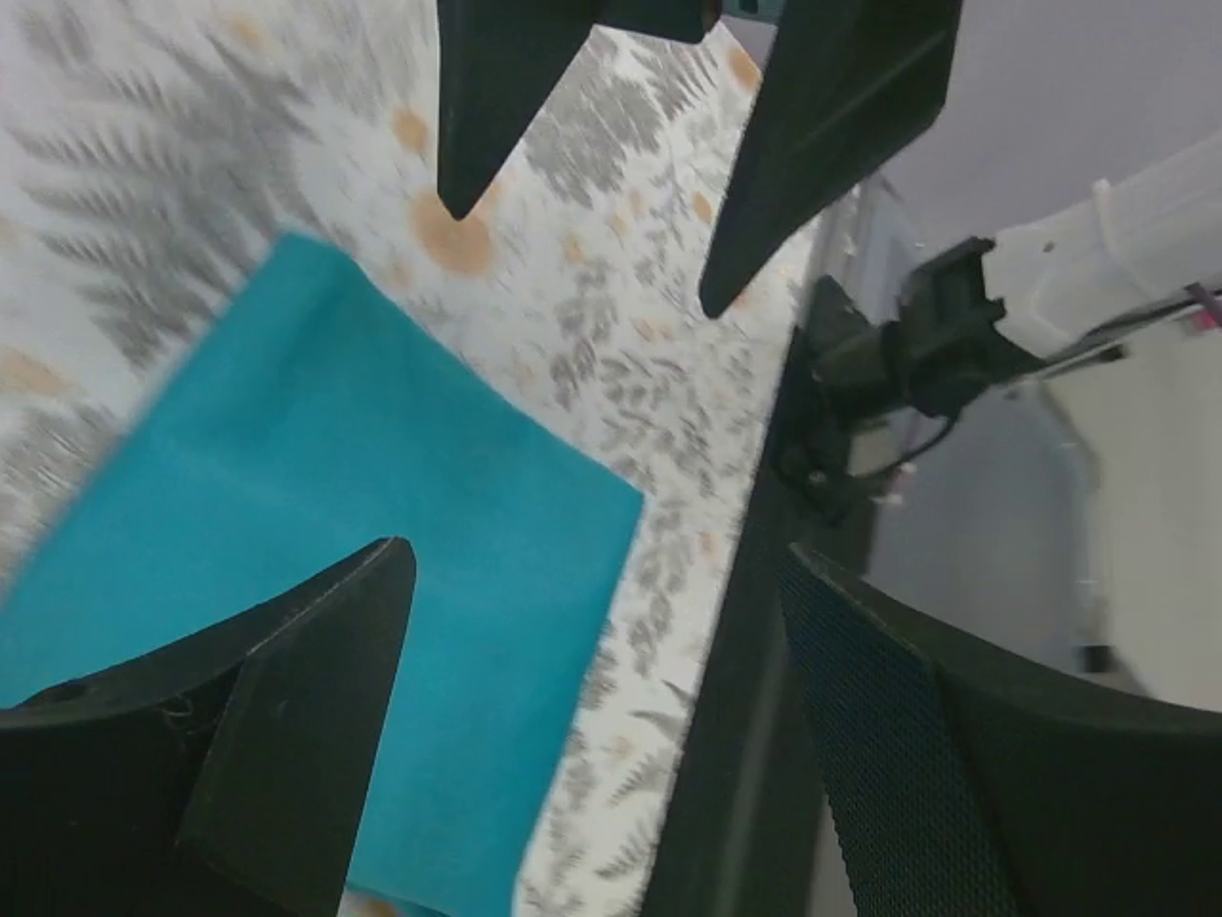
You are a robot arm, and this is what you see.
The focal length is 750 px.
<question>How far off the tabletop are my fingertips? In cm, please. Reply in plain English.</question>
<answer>The fingertips are 17.4 centimetres off the tabletop.</answer>
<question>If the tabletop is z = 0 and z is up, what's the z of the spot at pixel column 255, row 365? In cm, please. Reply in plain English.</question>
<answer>Measured up from the tabletop, the spot at pixel column 255, row 365 is at 1.6 centimetres.</answer>
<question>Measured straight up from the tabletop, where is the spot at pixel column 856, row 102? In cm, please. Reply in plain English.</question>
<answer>Measured up from the tabletop, the spot at pixel column 856, row 102 is at 22.4 centimetres.</answer>
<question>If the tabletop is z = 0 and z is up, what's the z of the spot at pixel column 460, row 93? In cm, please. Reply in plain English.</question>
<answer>The spot at pixel column 460, row 93 is 14.7 centimetres above the tabletop.</answer>
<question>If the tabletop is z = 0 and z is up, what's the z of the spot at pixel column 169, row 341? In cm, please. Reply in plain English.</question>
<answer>The spot at pixel column 169, row 341 is 0.0 centimetres above the tabletop.</answer>
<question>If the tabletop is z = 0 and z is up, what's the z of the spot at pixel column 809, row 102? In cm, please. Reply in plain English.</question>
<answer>Measured up from the tabletop, the spot at pixel column 809, row 102 is at 22.4 centimetres.</answer>
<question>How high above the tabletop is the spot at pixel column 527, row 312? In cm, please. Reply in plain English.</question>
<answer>Relative to the tabletop, the height of the spot at pixel column 527, row 312 is 0.0 centimetres.</answer>
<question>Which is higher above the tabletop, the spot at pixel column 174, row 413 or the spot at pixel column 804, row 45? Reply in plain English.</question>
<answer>The one that's higher is the spot at pixel column 804, row 45.</answer>
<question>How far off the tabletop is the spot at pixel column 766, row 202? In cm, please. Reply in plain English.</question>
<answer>Measured up from the tabletop, the spot at pixel column 766, row 202 is at 20.9 centimetres.</answer>
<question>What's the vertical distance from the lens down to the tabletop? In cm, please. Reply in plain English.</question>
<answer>The lens's height over the tabletop is 28.8 centimetres.</answer>
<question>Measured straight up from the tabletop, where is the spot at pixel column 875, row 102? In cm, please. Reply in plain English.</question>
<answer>The spot at pixel column 875, row 102 is 22.5 centimetres above the tabletop.</answer>
